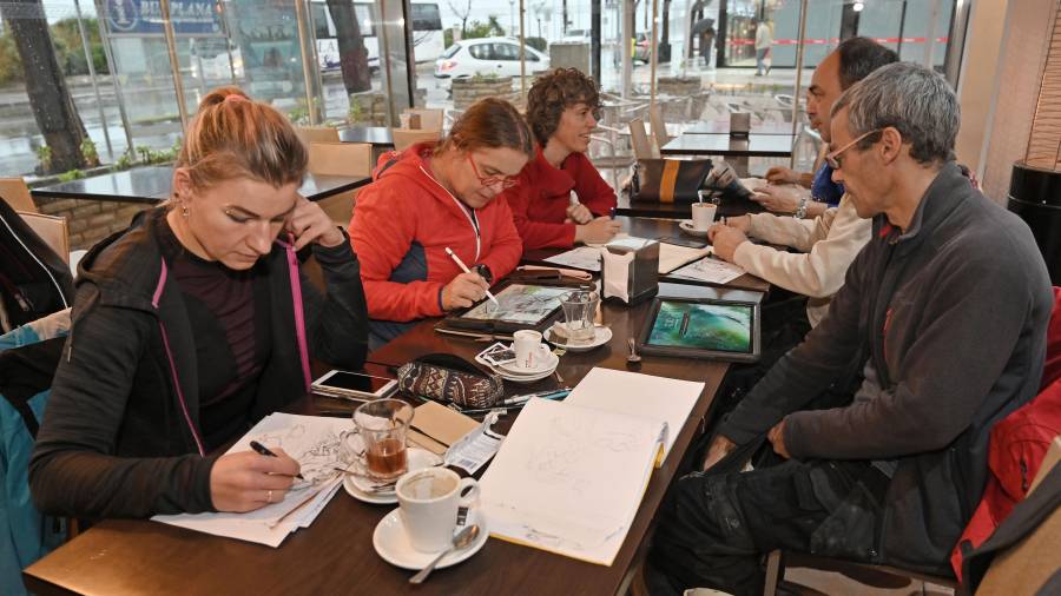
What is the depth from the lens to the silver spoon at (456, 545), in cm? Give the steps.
Edges: (416, 584), (478, 524)
Physical size parallel to the image plane ≈ 12.2 cm
Size in the image = √((478 − 416)² + (584 − 524)²) = 86 px
Focal length ≈ 700 px
Depth = focal length × physical size ÷ size in the image = 700 × 12.2 ÷ 86 = 99.3 cm
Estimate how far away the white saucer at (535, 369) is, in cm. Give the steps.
Edges: (497, 372), (559, 359)
Physical size parallel to the image plane ≈ 13.7 cm
Size in the image = √((559 − 497)² + (372 − 359)²) = 63 px
Depth = focal length × physical size ÷ size in the image = 700 × 13.7 ÷ 63 = 152.2 cm
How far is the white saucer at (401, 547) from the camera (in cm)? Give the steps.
Edges: (372, 536), (487, 541)
Physical size parallel to the image plane ≈ 16.1 cm
Size in the image = √((487 − 372)² + (541 − 536)²) = 115 px
Depth = focal length × physical size ÷ size in the image = 700 × 16.1 ÷ 115 = 98.0 cm
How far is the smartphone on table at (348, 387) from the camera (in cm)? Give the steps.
Edges: (314, 380), (394, 392)
Physical size parallel to the image plane ≈ 16.8 cm
Size in the image = √((394 − 314)² + (392 − 380)²) = 81 px
Depth = focal length × physical size ÷ size in the image = 700 × 16.8 ÷ 81 = 145.2 cm
